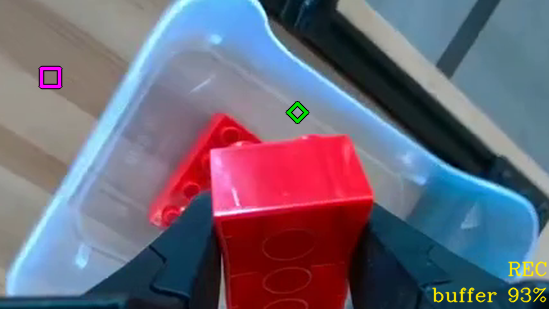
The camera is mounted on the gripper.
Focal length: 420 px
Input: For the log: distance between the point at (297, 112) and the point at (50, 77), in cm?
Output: 13.1 centimetres
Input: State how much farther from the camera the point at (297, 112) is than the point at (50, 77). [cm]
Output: 4.5 centimetres
